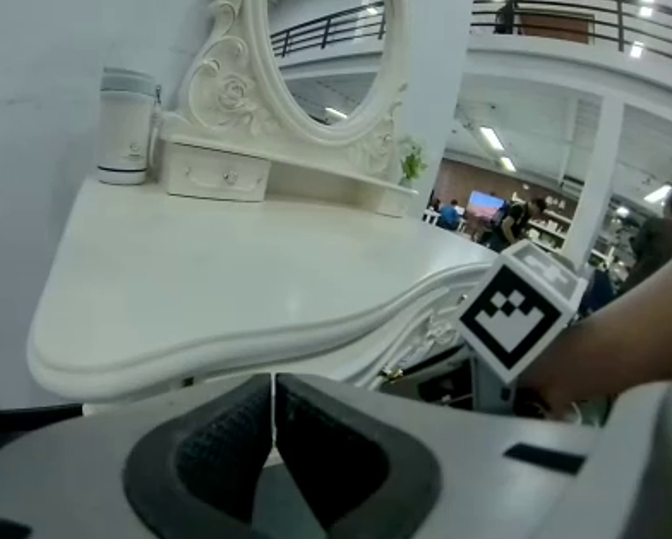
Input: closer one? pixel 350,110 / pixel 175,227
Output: pixel 175,227
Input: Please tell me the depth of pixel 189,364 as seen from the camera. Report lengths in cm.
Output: 11
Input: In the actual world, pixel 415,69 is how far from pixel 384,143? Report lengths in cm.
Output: 33
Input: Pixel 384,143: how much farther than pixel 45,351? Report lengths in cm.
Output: 71
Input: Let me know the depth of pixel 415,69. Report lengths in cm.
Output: 77
